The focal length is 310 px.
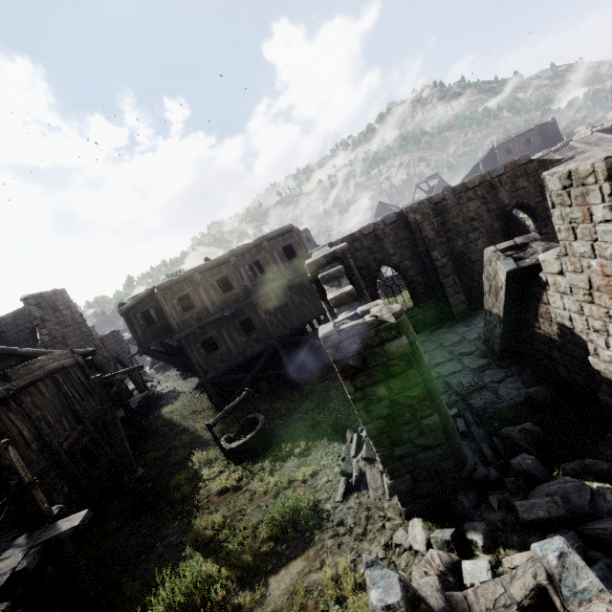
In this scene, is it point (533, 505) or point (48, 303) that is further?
point (48, 303)

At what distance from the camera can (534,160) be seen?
45.9 ft

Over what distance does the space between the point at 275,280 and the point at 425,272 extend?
8.60m

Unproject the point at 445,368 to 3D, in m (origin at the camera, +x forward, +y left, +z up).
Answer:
(11.88, -5.40, -2.43)

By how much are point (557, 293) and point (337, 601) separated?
7884 millimetres

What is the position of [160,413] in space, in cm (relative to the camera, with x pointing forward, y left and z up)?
(2103, 1002, -739)

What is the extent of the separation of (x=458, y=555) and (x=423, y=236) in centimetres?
1233

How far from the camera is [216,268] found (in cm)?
1775

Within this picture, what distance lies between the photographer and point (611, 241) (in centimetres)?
497

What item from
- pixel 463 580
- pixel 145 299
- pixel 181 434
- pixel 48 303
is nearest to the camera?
pixel 463 580

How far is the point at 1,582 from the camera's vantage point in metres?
4.71

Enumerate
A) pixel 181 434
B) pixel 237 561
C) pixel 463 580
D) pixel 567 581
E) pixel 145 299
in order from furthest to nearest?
pixel 145 299 > pixel 181 434 > pixel 237 561 > pixel 463 580 > pixel 567 581

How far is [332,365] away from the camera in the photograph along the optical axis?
20.1m

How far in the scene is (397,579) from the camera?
1883 millimetres

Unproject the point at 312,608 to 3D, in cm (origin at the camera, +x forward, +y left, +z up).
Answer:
(525, -11, -520)

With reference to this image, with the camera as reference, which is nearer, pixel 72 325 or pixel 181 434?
pixel 181 434

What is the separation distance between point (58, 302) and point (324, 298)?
73.0 feet

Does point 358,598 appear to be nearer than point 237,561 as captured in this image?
Yes

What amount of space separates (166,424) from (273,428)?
343 inches

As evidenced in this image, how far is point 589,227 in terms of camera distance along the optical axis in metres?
5.27

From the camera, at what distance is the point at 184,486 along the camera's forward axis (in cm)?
1075

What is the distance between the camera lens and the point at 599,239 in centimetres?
517

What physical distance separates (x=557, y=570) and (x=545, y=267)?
717 cm
